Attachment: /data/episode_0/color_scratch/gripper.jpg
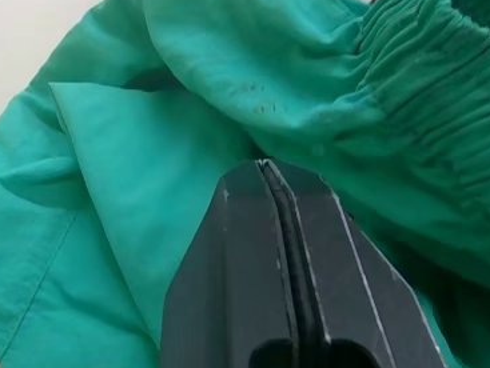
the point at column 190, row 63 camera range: 12.4 cm
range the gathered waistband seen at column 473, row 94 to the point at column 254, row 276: 5.2 cm
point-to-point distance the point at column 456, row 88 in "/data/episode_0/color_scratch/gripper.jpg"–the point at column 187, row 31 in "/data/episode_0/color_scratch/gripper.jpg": 6.9 cm
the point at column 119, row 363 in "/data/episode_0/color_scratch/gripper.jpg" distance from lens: 10.8 cm
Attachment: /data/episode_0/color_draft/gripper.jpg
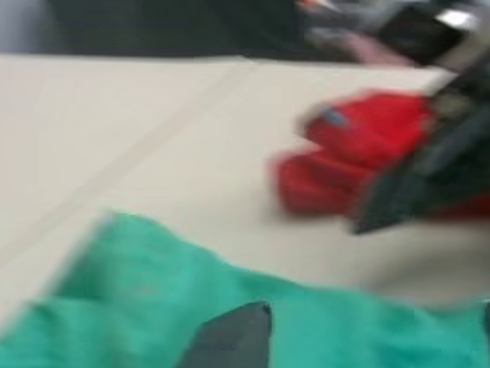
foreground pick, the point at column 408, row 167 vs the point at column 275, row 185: the point at column 408, row 167
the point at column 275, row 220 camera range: 42.3 cm
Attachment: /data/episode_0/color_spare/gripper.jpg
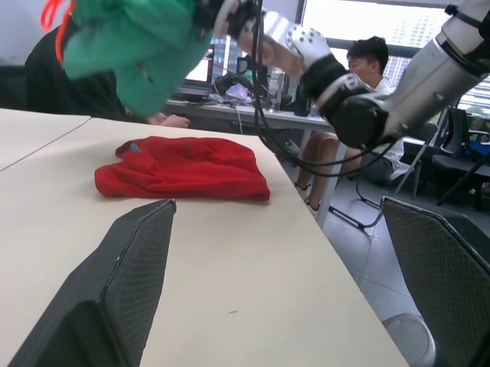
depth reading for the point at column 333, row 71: 38.9 cm
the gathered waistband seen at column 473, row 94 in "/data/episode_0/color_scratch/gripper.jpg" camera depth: 9.0 cm
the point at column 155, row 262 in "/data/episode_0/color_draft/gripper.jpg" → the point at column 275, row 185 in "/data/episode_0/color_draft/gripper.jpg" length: 15.3 cm
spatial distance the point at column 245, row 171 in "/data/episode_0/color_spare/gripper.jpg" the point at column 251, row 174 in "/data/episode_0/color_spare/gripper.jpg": 1.1 cm
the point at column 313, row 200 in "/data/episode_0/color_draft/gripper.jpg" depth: 40.5 cm
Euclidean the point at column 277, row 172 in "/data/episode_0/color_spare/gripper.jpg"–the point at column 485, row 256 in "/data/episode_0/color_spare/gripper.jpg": 50.0 cm
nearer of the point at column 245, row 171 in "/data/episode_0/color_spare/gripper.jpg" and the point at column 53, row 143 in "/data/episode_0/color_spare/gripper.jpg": the point at column 245, row 171 in "/data/episode_0/color_spare/gripper.jpg"
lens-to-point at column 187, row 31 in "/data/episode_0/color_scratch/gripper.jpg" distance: 13.2 cm
